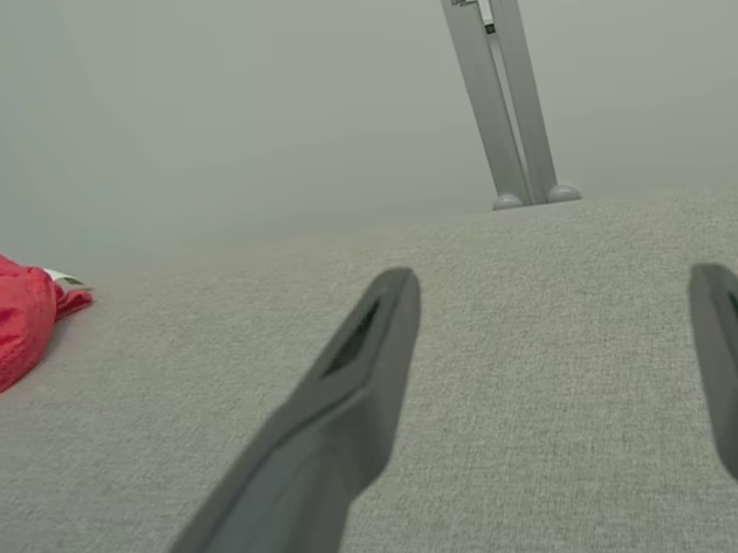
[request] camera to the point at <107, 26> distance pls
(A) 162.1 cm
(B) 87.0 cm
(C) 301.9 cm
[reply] (B) 87.0 cm
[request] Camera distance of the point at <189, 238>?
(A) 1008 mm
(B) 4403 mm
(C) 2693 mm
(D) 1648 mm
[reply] (A) 1008 mm
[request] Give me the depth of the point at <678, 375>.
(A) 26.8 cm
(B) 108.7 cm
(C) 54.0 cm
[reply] (A) 26.8 cm
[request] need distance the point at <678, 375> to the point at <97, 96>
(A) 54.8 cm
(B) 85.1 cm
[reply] (B) 85.1 cm
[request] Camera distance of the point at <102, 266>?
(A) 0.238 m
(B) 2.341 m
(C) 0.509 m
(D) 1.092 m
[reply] (D) 1.092 m
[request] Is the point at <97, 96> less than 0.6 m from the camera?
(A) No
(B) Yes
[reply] (A) No
